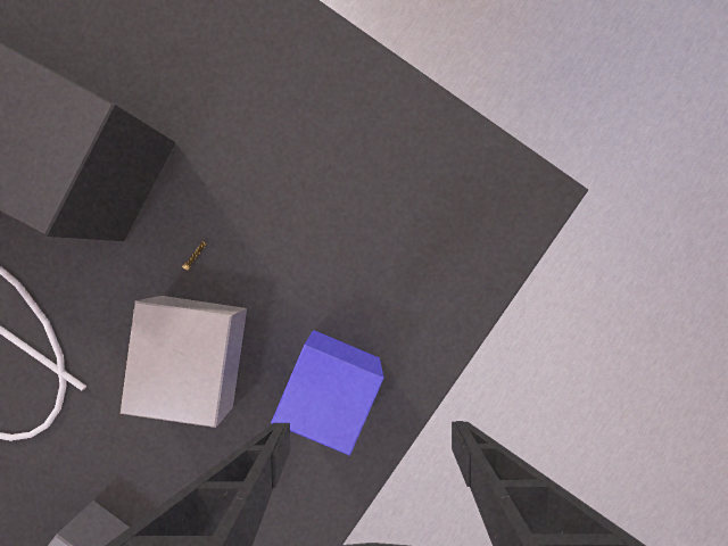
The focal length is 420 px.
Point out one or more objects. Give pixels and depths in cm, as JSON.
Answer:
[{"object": "bolt", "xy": [193, 256], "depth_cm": 24.0}, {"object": "block", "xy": [330, 393], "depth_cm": 20.5}]

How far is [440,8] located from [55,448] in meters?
1.250

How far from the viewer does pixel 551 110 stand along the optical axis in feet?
3.723

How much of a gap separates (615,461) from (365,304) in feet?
4.168

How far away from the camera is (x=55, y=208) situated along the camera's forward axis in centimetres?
18.0

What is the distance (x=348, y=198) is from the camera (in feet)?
0.797

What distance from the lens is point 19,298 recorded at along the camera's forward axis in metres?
0.243

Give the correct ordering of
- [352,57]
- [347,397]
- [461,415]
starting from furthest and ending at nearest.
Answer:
1. [461,415]
2. [352,57]
3. [347,397]

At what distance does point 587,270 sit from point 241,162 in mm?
1140

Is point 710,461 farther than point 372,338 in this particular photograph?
Yes

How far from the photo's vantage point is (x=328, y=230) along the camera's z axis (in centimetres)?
24.4

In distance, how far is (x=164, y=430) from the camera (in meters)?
0.247

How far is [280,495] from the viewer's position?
249mm

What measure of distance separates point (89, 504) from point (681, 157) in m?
1.435

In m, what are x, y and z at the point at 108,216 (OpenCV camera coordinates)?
(-0.131, -0.029, 0.216)

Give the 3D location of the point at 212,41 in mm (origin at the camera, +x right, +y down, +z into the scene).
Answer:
(-86, -131, 238)

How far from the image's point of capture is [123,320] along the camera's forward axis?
24.4 cm
